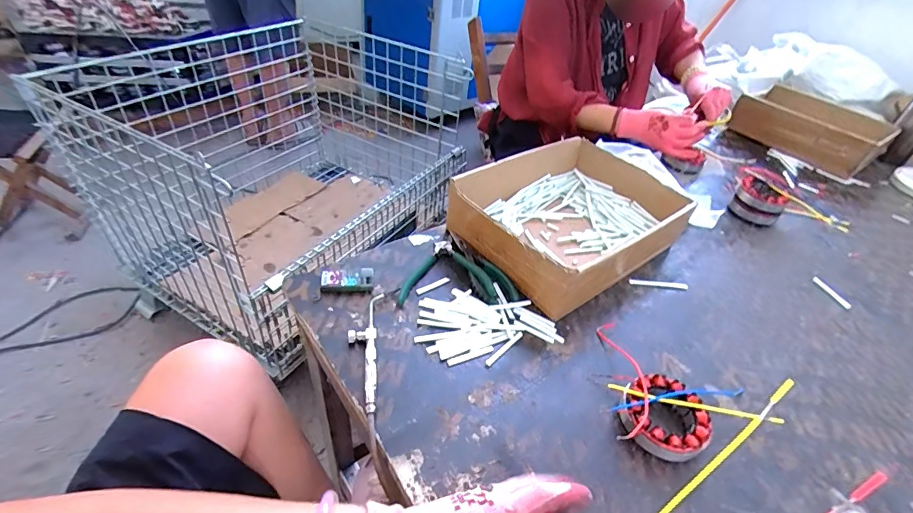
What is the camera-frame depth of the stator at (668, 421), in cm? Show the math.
Edges: (617, 418), (711, 418)
Actual size parallel to the image plane ≈ 9.9 cm
Size in pixels = 711 - 617 = 94 px
Focal length ≈ 430 px
Depth = focal length × actual size / size in pixels = 430 × 9.9 / 94 = 45.3 cm
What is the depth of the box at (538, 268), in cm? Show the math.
Edges: (447, 228), (693, 202)
Actual size parallel to the image plane ≈ 39.1 cm
Size in pixels = √((693 - 447)² + (228 - 202)²) = 247 px
Depth = focal length × actual size / size in pixels = 430 × 39.1 / 247 = 68.1 cm
